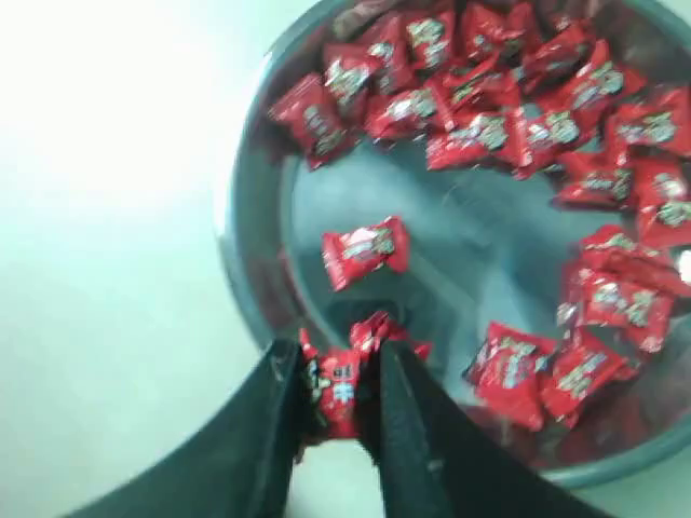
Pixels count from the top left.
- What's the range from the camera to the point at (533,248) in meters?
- approx. 0.252 meters
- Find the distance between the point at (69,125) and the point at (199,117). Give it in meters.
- approx. 0.068 meters
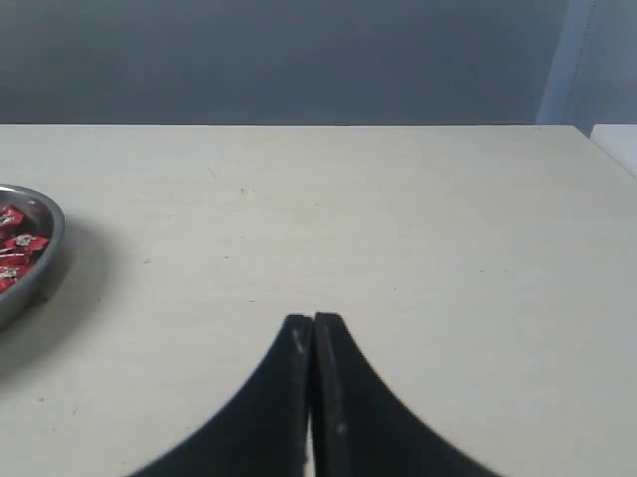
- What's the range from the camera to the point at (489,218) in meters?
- approx. 0.472 meters
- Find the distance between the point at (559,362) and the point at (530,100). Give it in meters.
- approx. 0.592 meters
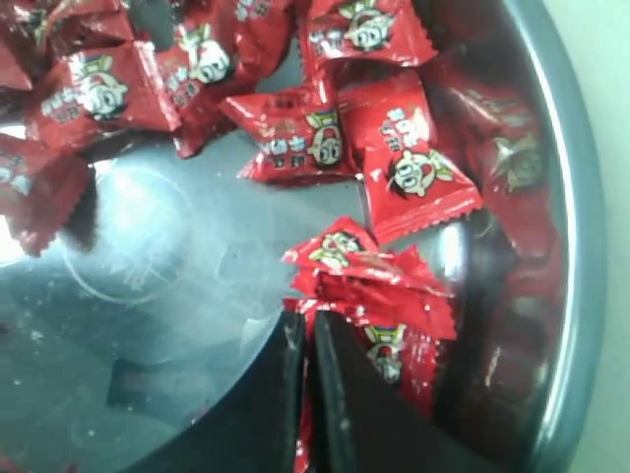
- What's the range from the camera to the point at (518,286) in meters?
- approx. 0.117 meters
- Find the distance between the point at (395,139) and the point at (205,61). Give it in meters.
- approx. 0.052 meters
